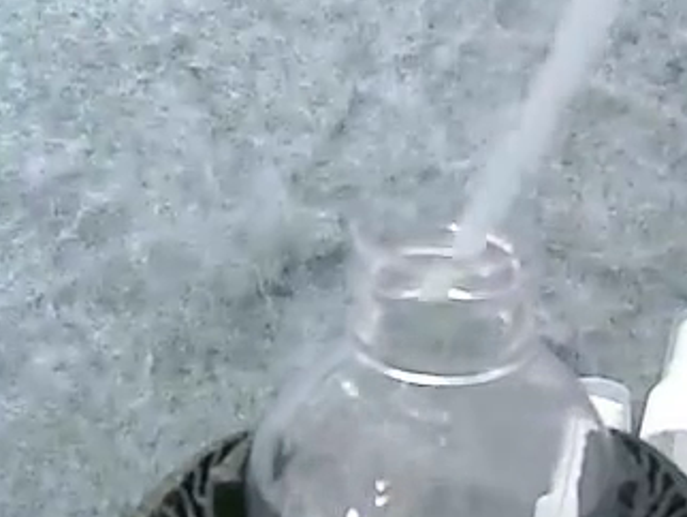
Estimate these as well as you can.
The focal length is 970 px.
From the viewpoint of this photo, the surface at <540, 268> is 24.5 cm away.
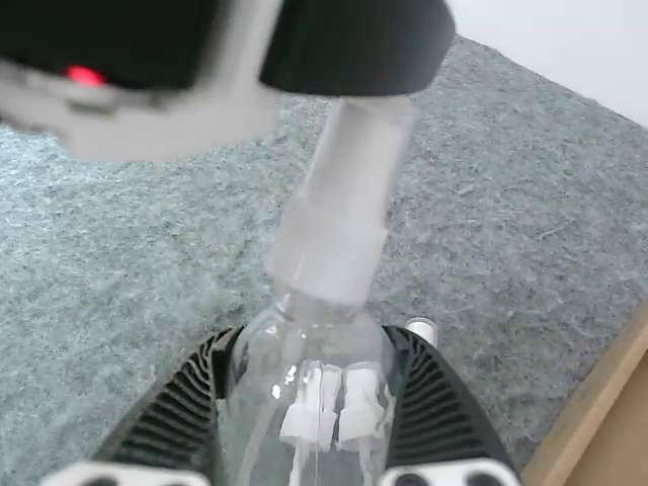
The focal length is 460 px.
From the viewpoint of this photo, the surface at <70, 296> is 24.9 cm away.
